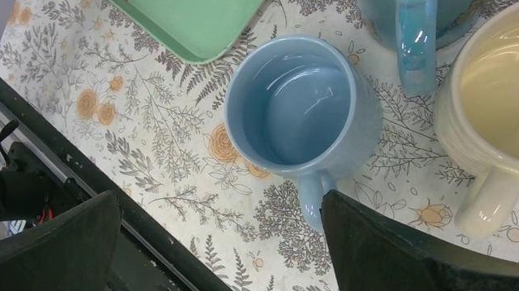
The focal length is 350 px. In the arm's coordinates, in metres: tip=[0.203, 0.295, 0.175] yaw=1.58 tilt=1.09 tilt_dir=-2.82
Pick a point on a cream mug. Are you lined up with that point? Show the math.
Cream mug: pixel (500, 98)
Going straight down, the gripper lands at: (296, 199)
Error right in the image ≈ 0.124 m
Error up in the image ≈ 0.068 m
Image right, in the arm's axes = (cos(yaw), sin(yaw)) = (cos(1.58), sin(1.58)) = (-0.009, 1.000)
Image up, in the arm's axes = (-sin(yaw), cos(yaw)) = (-1.000, -0.009)
Move = error right × image right + error up × image up = 0.124 × (-0.009, 1.000) + 0.068 × (-1.000, -0.009) = (-0.069, 0.123) m
Goal = tip + move = (0.203, 0.295) + (-0.069, 0.123) = (0.134, 0.418) m
Distance to move = √((-0.069)² + 0.123²) = 0.141 m
Lined up (within 0.02 m)? 0.141 ≥ 0.02, so no
